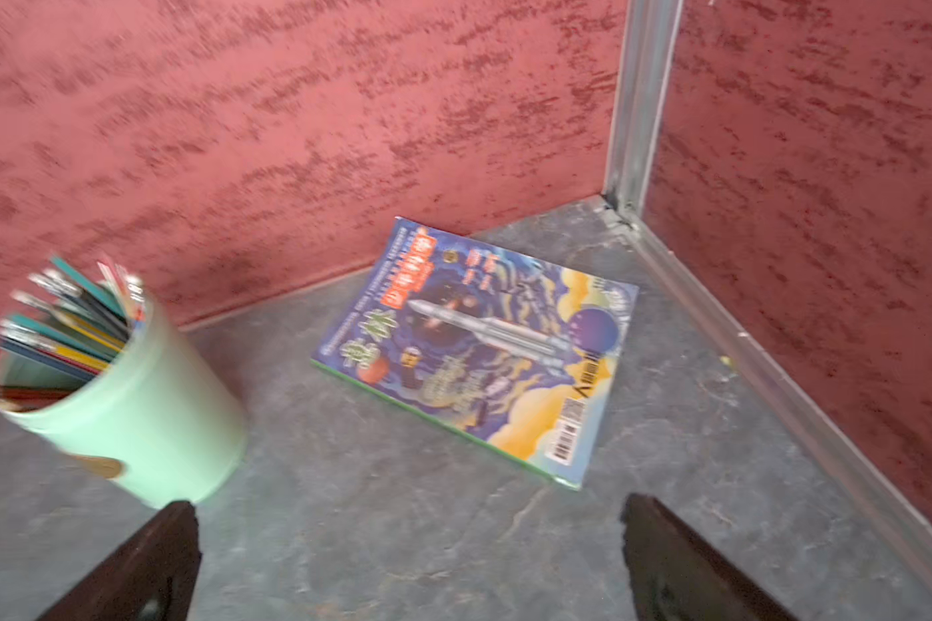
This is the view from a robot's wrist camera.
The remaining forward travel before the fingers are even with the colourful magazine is 28.1 cm.
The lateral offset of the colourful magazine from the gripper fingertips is 6.7 cm right.
